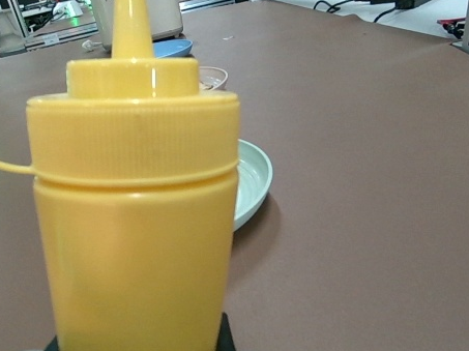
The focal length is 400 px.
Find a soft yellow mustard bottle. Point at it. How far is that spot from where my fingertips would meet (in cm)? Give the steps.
Where the fingertips would meet: at (151, 335), depth ≈ 16.4 cm
Soft yellow mustard bottle: at (135, 150), depth ≈ 8.0 cm
Forward = object depth − fingertip depth = 8.0 − 16.4 = -8.4 cm
Right of the fingertips ≈ 0.2 cm
Down from the fingertips ≈ -6.7 cm
Total distance = √(forward² + right² + down²) = √((-8.4)² + 0.2² + (-6.7)²) = 10.7 cm
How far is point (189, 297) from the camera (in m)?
0.094
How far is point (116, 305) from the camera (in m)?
0.090
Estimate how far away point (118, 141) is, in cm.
8.0
